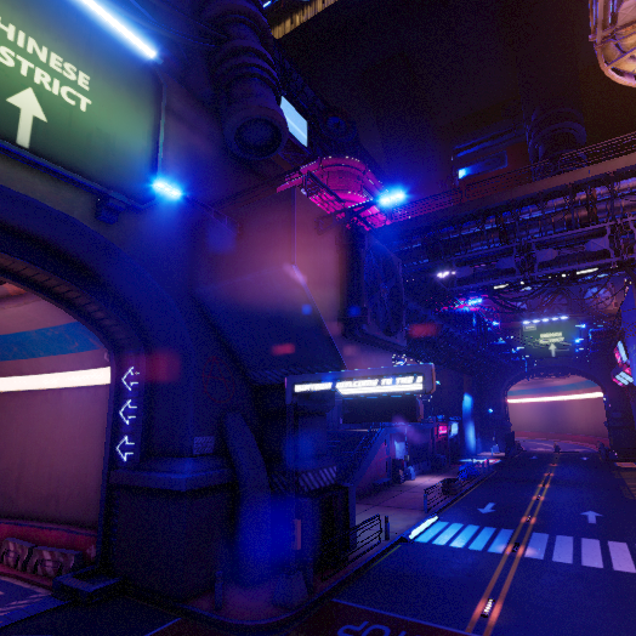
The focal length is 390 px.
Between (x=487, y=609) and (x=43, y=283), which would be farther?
(x=43, y=283)

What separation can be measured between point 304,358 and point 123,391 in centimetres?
824

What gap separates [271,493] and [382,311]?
8860mm

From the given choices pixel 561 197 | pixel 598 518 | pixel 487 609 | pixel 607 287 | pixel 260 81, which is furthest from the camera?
pixel 607 287

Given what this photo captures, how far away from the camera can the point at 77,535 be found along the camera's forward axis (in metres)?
16.8

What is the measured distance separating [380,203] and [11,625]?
53755mm

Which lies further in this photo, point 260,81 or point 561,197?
point 561,197

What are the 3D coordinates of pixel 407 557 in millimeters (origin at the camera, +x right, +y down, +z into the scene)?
(3832, 10228, 15696)

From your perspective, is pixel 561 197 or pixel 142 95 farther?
pixel 561 197

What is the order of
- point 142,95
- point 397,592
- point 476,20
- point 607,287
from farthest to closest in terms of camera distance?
point 476,20, point 607,287, point 142,95, point 397,592

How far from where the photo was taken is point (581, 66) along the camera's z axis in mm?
71422

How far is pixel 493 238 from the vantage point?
2562 centimetres

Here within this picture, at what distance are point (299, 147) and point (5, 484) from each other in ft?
152

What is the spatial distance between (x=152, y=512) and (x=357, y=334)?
32.0 ft

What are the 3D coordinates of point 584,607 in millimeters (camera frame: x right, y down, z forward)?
(8246, 8953, 10925)

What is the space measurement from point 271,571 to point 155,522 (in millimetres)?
4622

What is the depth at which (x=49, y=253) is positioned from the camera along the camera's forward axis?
1400cm

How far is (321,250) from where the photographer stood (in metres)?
14.0

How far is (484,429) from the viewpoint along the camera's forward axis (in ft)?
180

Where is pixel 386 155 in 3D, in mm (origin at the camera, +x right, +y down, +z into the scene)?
(13931, -31816, 78296)

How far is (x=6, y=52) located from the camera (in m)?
11.1

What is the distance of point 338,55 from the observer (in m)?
72.8

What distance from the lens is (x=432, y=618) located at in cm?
1086
